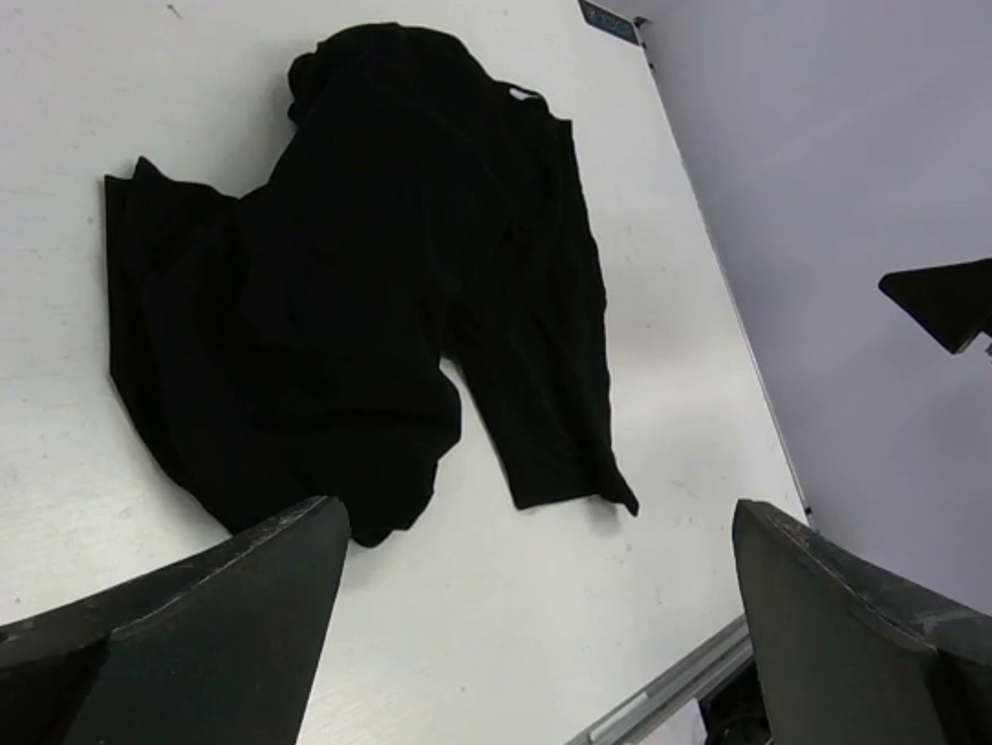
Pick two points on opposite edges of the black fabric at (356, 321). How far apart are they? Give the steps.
Physical size ≈ 31.0 cm
Edges: (314, 51), (389, 533)
Size in pixels = √((389 - 314)² + (533 - 51)²) = 488 px
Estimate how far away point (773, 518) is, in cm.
12.7
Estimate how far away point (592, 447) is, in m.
0.583
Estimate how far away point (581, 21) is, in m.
0.798
